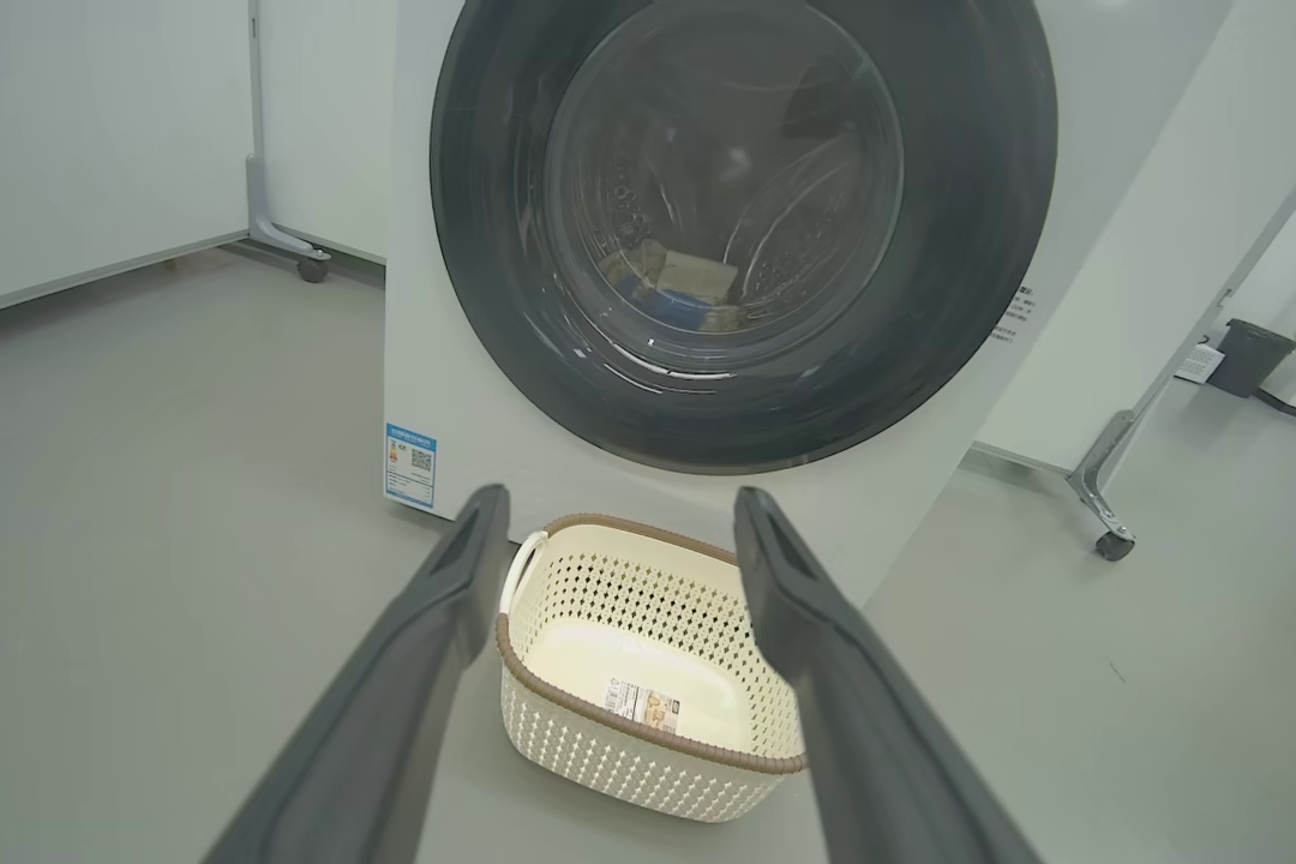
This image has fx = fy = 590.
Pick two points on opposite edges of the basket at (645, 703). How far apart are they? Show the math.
Real size: about 24.1 cm
Opposite edges: (619, 799), (692, 540)
Apparent size = sqrt((692 - 619)^2 + (799 - 540)^2) = 269 px
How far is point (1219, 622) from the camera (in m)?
0.968
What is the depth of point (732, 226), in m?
0.535
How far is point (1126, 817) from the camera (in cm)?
60.4
